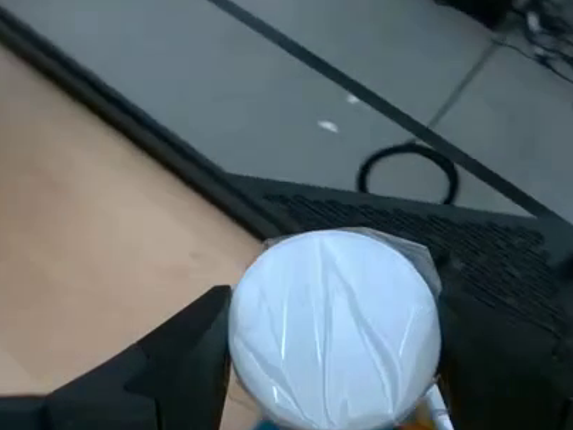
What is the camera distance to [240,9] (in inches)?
71.83

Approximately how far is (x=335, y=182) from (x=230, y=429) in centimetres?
122.7

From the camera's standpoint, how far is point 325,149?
4.984 ft

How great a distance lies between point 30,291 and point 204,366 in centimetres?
25.0

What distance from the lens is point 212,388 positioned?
84 mm

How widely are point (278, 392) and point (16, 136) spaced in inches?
13.08

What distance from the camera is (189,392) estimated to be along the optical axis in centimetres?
7.2

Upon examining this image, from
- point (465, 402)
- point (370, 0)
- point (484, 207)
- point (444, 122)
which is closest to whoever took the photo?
point (465, 402)

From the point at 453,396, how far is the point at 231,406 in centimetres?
20.8

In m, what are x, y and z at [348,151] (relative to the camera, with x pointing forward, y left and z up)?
(1.534, -0.204, 0.211)

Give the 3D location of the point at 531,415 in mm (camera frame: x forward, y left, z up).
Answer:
(66, -35, -29)

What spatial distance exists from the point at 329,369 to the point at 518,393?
0.107ft

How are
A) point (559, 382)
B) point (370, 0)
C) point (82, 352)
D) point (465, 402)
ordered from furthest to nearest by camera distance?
1. point (370, 0)
2. point (82, 352)
3. point (465, 402)
4. point (559, 382)

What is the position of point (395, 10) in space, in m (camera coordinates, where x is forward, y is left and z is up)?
(2.016, -0.471, 0.889)

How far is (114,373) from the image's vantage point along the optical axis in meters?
0.063

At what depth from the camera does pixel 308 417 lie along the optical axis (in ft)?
0.274

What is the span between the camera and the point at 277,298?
0.096 metres

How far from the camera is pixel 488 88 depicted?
185.3 cm

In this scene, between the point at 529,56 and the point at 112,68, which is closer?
the point at 112,68

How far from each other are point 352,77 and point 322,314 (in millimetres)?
1744

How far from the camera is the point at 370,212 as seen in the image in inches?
27.75

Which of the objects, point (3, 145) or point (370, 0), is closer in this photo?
point (3, 145)
